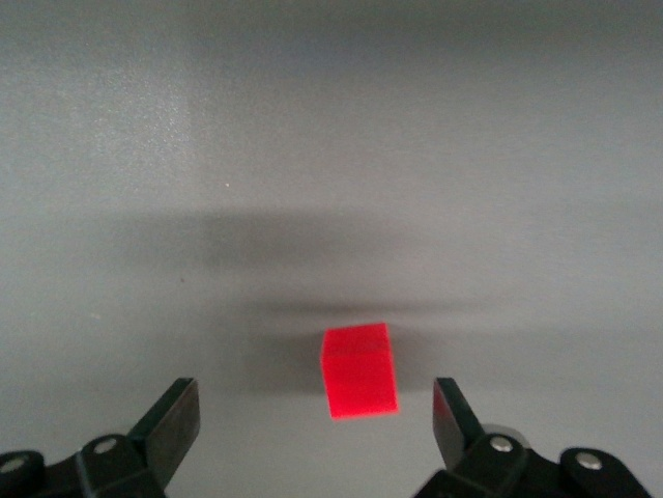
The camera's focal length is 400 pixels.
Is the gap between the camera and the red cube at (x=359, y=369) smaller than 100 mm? no
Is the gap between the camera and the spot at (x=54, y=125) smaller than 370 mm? yes
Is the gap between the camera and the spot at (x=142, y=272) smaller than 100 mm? no
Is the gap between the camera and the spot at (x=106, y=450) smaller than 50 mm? no
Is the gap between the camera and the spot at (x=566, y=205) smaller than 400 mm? yes
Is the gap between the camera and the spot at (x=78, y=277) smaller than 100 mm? no
